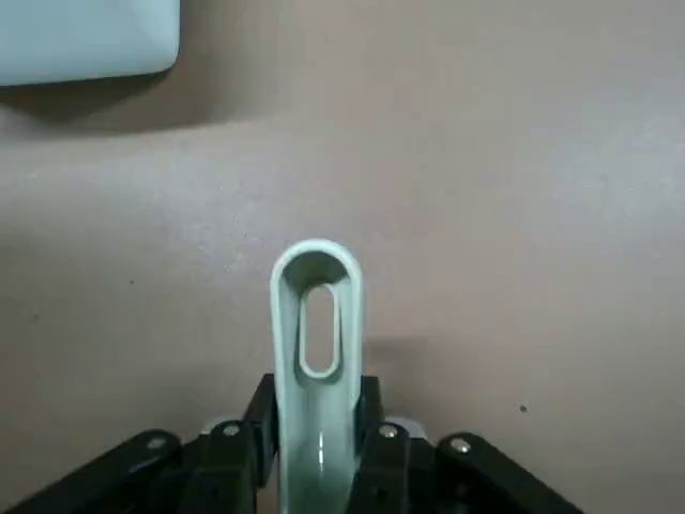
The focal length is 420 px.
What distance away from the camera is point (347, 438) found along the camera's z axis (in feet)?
0.466

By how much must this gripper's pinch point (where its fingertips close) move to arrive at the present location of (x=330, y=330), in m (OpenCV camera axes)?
(0.000, -0.013, 0.076)

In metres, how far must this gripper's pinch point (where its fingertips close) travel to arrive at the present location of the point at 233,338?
0.094

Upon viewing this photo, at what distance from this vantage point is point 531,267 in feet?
0.779

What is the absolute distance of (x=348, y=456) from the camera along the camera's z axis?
0.142m

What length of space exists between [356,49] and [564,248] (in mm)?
179

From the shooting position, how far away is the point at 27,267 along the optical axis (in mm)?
244

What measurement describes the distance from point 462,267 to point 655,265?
0.363 ft

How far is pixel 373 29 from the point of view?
0.270 m

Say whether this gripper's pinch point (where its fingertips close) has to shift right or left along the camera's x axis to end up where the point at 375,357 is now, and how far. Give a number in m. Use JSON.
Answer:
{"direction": "right", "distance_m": 0.025}

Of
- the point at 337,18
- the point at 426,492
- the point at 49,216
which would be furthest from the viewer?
the point at 337,18

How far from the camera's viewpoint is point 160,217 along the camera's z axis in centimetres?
24.8

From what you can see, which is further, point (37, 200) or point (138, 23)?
point (37, 200)

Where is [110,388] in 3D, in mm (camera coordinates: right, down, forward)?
(-130, 70, 229)

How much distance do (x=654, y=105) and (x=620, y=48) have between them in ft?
0.142

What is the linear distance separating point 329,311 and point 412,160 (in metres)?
0.104

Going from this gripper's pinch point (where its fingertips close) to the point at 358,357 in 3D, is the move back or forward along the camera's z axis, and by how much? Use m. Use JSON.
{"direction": "back", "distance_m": 0.019}

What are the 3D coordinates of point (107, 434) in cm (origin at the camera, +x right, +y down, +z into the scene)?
(-12.9, 9.3, 22.4)

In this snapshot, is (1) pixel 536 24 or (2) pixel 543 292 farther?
(1) pixel 536 24

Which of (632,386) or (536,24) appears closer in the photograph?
(632,386)

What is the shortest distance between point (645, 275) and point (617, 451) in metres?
0.098

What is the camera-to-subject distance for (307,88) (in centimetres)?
26.3

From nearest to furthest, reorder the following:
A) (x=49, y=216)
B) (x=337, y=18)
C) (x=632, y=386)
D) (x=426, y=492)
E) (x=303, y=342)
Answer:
(x=426, y=492) → (x=303, y=342) → (x=632, y=386) → (x=49, y=216) → (x=337, y=18)

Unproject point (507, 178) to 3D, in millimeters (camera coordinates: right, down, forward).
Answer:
(98, -51, 248)

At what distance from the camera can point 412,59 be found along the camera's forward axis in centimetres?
26.6

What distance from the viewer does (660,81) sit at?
0.259m

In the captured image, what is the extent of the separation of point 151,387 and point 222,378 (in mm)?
40
